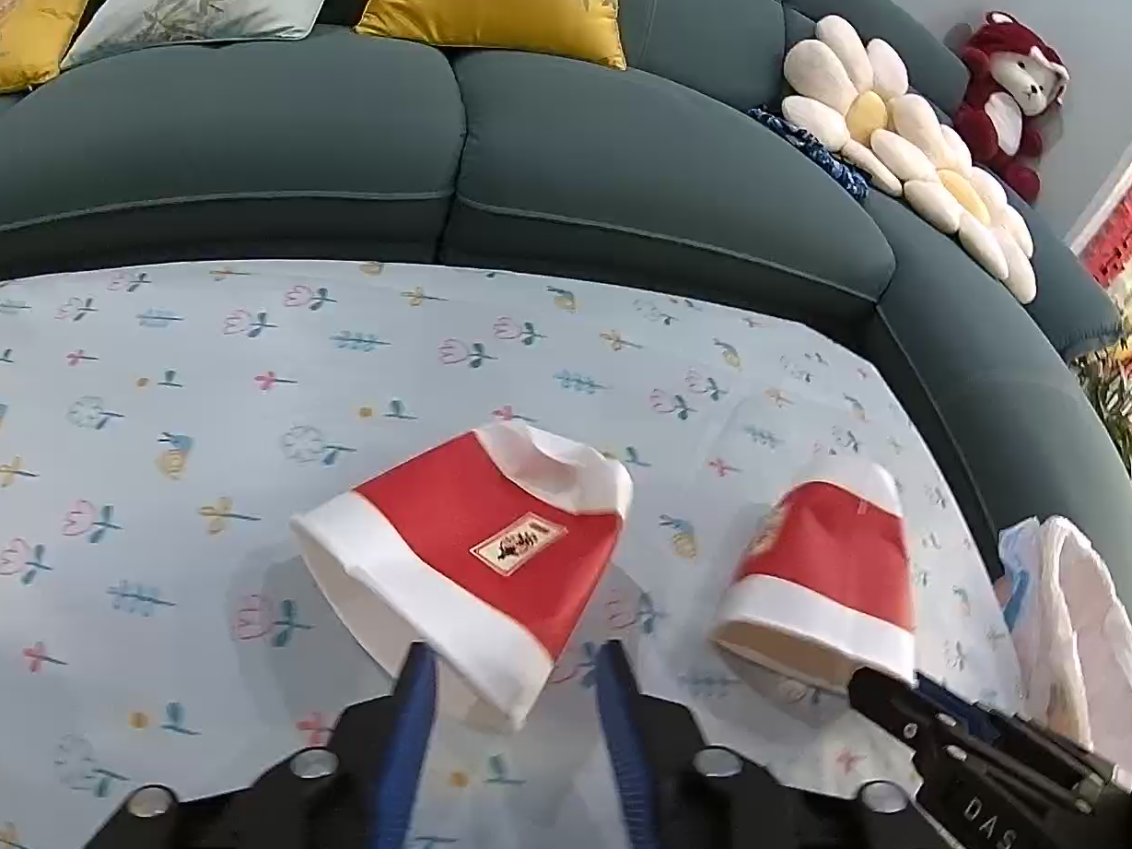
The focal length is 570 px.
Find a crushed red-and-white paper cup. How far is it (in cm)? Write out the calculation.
Position in the image: (477, 547)
Edges: (350, 491), (580, 612)
Apparent span = sqrt((580 - 350)^2 + (612 - 491)^2) = 260 px
Real span ≈ 7.0 cm
Distance = focal length * real span / apparent span = 570 * 7.0 / 260 = 15.3 cm
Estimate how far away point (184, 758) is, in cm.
13.3
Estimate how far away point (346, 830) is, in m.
0.065
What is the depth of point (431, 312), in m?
0.249
